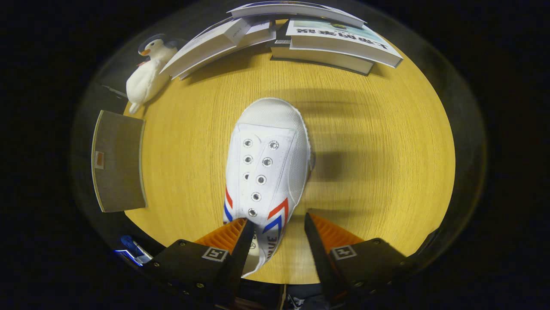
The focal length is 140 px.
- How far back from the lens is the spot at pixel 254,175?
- 12.8 cm
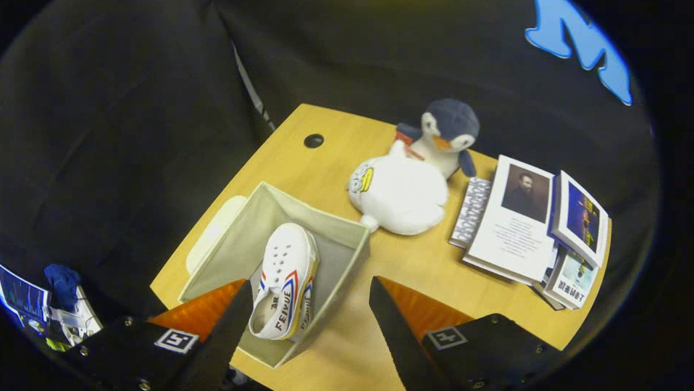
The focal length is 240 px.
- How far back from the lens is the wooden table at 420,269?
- 42.9 cm
